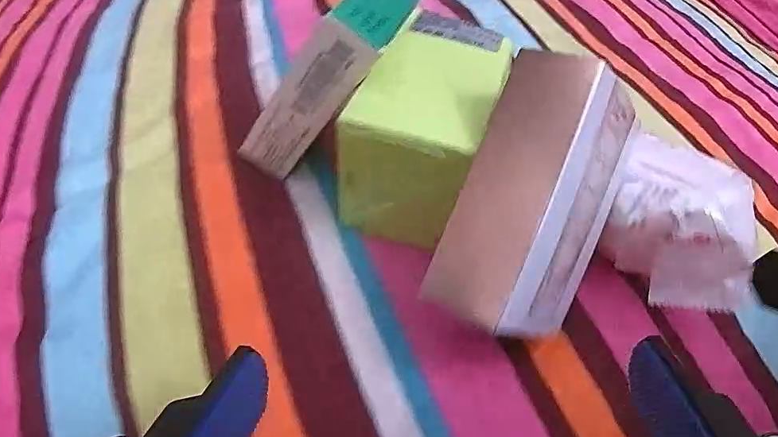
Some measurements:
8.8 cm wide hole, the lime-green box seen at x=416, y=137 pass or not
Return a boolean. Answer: true
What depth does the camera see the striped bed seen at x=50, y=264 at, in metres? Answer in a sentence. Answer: The striped bed seen at x=50, y=264 has a depth from the camera of 0.158 m.
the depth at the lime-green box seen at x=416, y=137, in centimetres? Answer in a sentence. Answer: The estimated depth of the lime-green box seen at x=416, y=137 from the camera is 15.6 cm.
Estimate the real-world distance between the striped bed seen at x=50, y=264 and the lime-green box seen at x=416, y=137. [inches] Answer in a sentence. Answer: The Euclidean distance from the striped bed seen at x=50, y=264 to the lime-green box seen at x=416, y=137 measures 6.5 in.
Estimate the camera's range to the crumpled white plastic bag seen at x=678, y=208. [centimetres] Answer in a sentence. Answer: The crumpled white plastic bag seen at x=678, y=208 sits 15.8 cm from the camera.
